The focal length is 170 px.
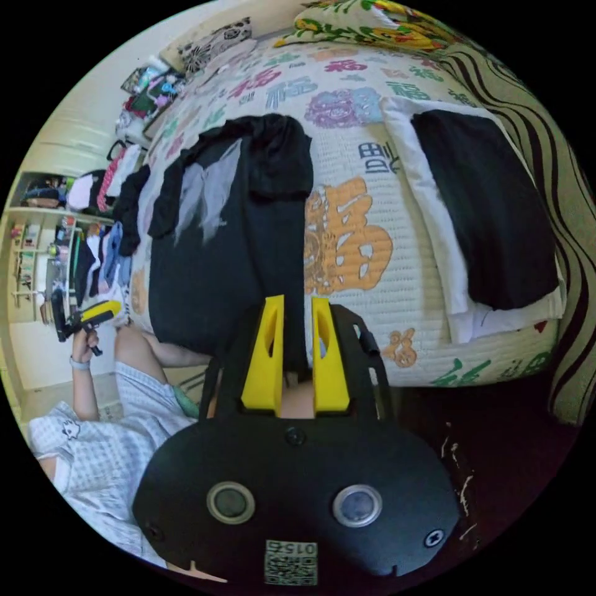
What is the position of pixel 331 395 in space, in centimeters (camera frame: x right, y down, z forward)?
(1.3, 3.6, 6.2)

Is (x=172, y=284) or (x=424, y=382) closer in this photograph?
(x=424, y=382)

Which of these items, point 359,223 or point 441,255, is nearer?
point 441,255

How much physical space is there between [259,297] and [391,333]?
0.201m

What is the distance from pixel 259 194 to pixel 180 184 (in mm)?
309

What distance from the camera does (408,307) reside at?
0.196 meters

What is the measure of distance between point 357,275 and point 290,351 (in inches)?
5.70

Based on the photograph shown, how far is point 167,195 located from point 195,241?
233 mm

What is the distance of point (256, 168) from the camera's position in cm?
26.6

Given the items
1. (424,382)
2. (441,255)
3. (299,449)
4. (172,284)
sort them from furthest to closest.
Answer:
(172,284) → (424,382) → (441,255) → (299,449)

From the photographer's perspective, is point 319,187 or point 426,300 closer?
point 426,300

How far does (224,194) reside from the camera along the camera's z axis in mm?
295

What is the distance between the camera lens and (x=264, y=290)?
268 mm

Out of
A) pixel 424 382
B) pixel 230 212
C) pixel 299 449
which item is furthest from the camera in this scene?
pixel 230 212

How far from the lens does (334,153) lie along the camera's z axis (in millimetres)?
216

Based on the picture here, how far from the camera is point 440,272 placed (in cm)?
16.8

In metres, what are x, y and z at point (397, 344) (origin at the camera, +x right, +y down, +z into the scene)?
(0.128, 0.053, 0.204)

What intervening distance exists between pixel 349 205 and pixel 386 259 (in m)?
0.092

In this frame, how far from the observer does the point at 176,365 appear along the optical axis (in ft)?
1.612

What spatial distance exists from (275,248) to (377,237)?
14.7cm

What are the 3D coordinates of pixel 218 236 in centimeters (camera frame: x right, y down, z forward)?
(-15.5, -12.8, 30.1)

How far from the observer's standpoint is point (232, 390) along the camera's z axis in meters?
0.062

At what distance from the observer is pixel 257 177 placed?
0.868ft
